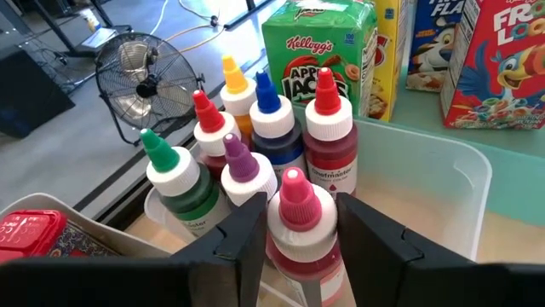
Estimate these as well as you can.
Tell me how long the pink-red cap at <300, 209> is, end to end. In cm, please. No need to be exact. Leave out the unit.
2

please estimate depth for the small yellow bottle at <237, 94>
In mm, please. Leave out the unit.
188

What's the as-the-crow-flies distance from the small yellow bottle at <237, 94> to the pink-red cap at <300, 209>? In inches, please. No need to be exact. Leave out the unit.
5

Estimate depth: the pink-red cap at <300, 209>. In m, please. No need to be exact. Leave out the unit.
0.09

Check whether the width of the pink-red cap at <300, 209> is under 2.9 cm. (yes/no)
yes

